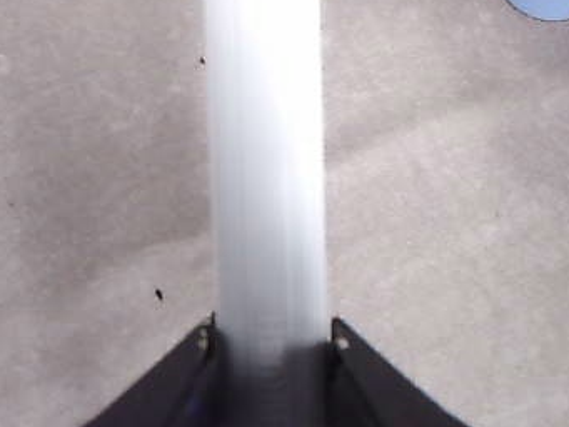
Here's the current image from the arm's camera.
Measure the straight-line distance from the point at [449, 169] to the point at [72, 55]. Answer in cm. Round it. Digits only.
19
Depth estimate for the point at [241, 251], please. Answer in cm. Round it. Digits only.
12
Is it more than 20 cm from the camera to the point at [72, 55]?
Yep.
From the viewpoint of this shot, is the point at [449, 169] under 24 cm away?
Nope.
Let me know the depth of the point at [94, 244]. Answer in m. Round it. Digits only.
0.34
